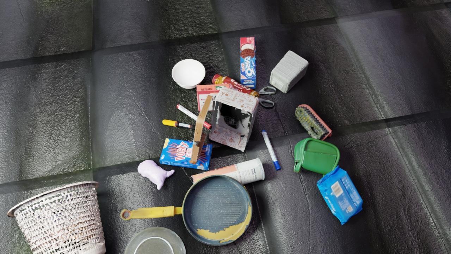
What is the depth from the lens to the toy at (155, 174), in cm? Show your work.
Opposite edges: (139, 163), (163, 184)
Physical size across the line of sight ≈ 9.9 cm
Apparent size = √((163 - 139)² + (184 - 163)²) = 32 px
Focal length ≈ 320 px
Distance from the camera = focal length × physical size / apparent size = 320 × 9.9 / 32 = 99.0 cm
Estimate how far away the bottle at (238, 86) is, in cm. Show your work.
Opposite edges: (212, 79), (258, 93)
Physical size across the line of sight ≈ 17.2 cm
Apparent size = √((258 - 212)² + (93 - 79)²) = 48 px
Distance from the camera = focal length × physical size / apparent size = 320 × 17.2 / 48 = 114.7 cm
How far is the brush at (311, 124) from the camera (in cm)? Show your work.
Opposite edges: (297, 107), (325, 138)
Physical size across the line of sight ≈ 14.3 cm
Apparent size = √((325 - 297)² + (138 - 107)²) = 42 px
Distance from the camera = focal length × physical size / apparent size = 320 × 14.3 / 42 = 109.0 cm
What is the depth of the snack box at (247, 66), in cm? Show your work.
Opposite edges: (248, 37), (248, 87)
Physical size across the line of sight ≈ 18.5 cm
Apparent size = 87 - 37 = 50 px
Distance from the camera = focal length × physical size / apparent size = 320 × 18.5 / 50 = 118.4 cm
